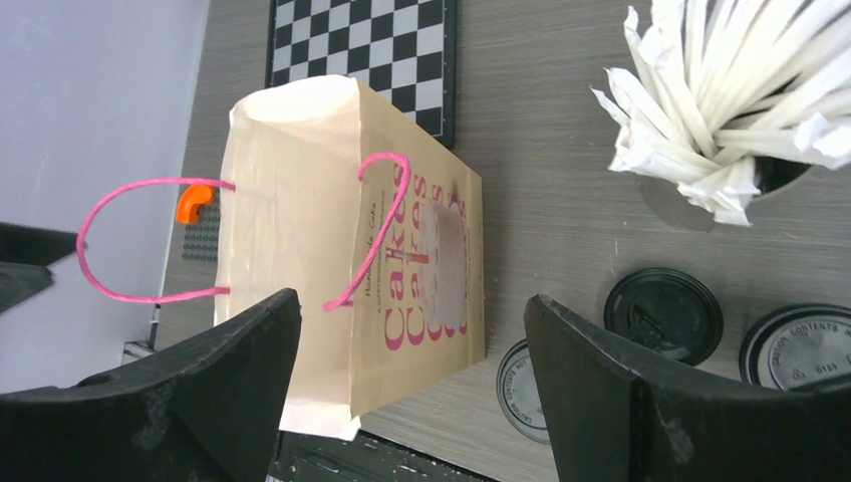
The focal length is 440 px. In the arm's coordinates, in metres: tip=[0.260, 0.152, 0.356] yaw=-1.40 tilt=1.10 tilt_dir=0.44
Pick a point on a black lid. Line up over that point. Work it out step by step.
Black lid: at (663, 310)
Spot straight below the gripper: (569, 309)
Offset right in the picture: about 0.087 m
Offset up in the picture: about -0.003 m
Picture right, in the arm's axes = (cos(yaw), sin(yaw)) = (cos(-1.40), sin(-1.40)) = (0.170, -0.985)
Picture up, in the arm's axes = (-sin(yaw), cos(yaw)) = (0.985, 0.170)
Move = offset right * picture right + offset up * picture up = 0.087 * (0.170, -0.985) + (-0.003) * (0.985, 0.170) = (0.012, -0.086) m
Goal = tip + move = (0.260, 0.152) + (0.012, -0.086) = (0.272, 0.066) m
Length of the move = sqrt(0.012^2 + (-0.086)^2) = 0.087 m
Lined up to begin with (within 0.02 m)? 0.087 >= 0.02, so no
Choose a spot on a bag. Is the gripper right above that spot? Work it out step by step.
Bag: at (382, 343)
Spot straight below the gripper: (569, 309)
Offset right in the picture: about -0.084 m
Offset up in the picture: about -0.025 m
Picture right, in the arm's axes = (cos(yaw), sin(yaw)) = (cos(-1.40), sin(-1.40)) = (0.170, -0.985)
Picture up, in the arm's axes = (-sin(yaw), cos(yaw)) = (0.985, 0.170)
Move = offset right * picture right + offset up * picture up = -0.084 * (0.170, -0.985) + (-0.025) * (0.985, 0.170) = (-0.039, 0.078) m
Goal = tip + move = (0.260, 0.152) + (-0.039, 0.078) = (0.221, 0.230) m
Length of the move = sqrt((-0.039)^2 + 0.078^2) = 0.087 m
Lined up (within 0.02 m)? 0.087 >= 0.02, so no
